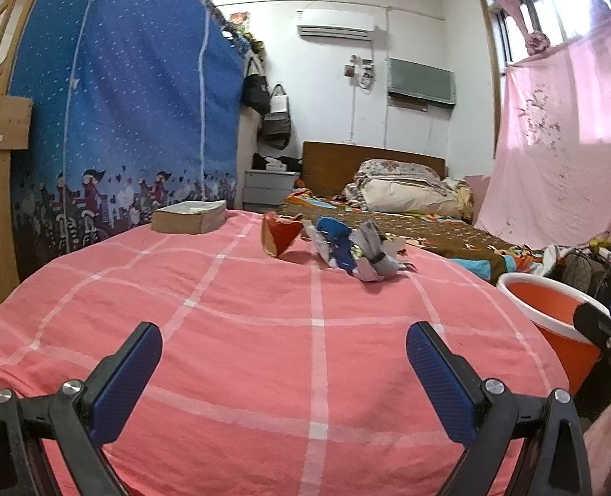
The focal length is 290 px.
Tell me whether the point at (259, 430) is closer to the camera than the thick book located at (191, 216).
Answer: yes
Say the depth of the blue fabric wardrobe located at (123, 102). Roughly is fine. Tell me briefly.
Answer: Maybe 27 in.
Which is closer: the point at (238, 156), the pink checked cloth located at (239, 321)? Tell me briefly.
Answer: The pink checked cloth located at (239, 321) is in front.
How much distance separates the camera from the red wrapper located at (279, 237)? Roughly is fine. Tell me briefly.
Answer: Maybe 13 in.
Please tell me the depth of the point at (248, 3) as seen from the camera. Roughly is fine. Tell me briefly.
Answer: Depth: 90 in.
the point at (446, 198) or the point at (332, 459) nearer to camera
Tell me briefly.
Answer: Closer: the point at (332, 459)
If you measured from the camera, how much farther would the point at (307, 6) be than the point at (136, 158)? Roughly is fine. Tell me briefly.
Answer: That's about 58 in.
